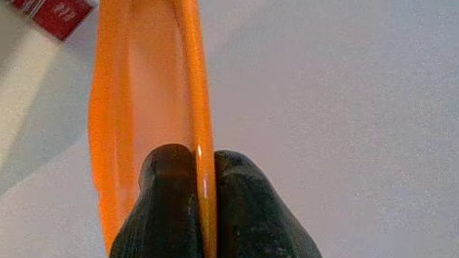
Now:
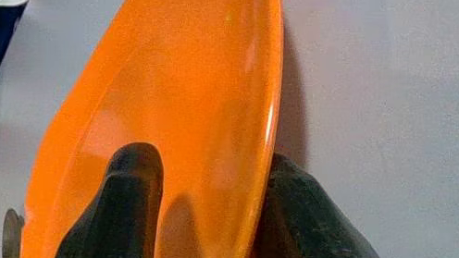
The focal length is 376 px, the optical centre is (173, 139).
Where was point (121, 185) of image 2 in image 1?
on the gripper
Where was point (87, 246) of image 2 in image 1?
on the gripper
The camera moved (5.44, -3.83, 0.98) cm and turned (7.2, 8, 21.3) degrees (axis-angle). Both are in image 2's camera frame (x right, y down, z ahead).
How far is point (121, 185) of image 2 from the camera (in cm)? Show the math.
Same point in image 1: it moves with the camera, so can't triangulate
Depth: about 7.4 cm
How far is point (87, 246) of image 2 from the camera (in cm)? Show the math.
Same point in image 1: it moves with the camera, so can't triangulate
Depth: about 6.3 cm
